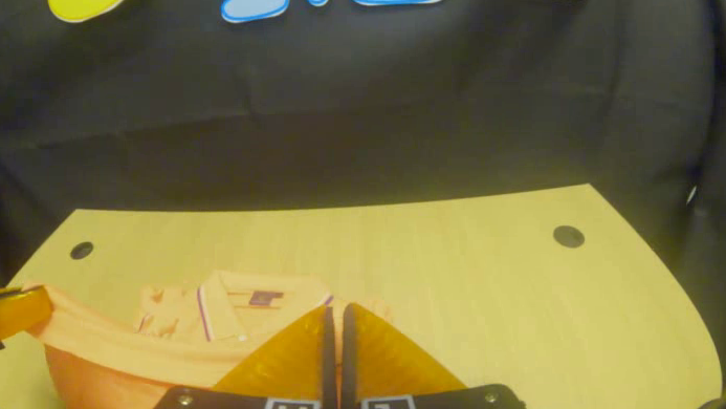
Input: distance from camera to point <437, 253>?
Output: 18.1 inches.
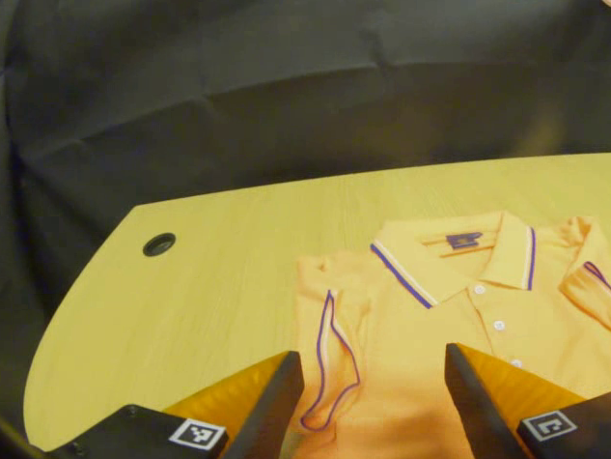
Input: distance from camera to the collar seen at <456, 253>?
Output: 11.5 inches.
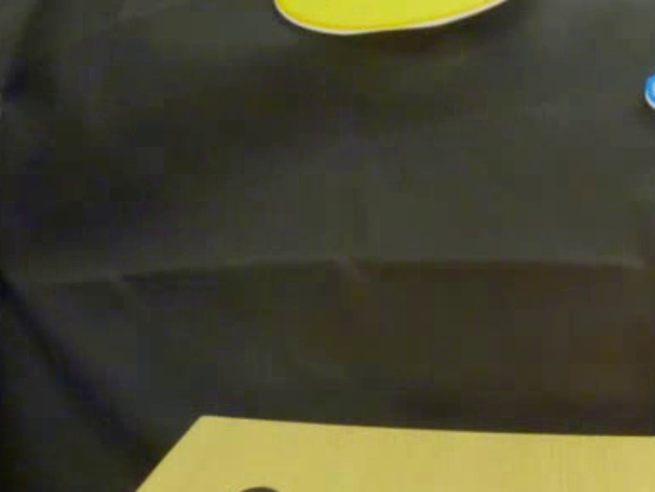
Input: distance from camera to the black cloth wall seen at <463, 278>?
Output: 22.0 inches.
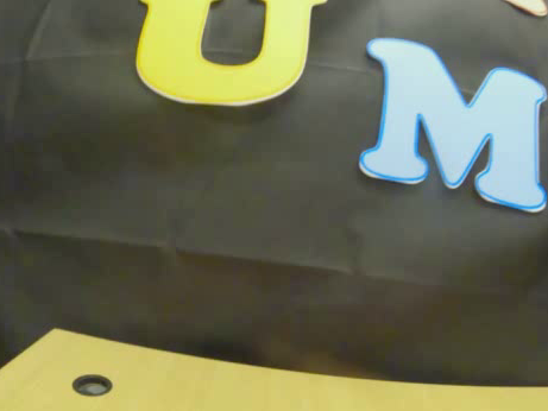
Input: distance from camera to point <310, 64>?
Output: 26.2 inches.
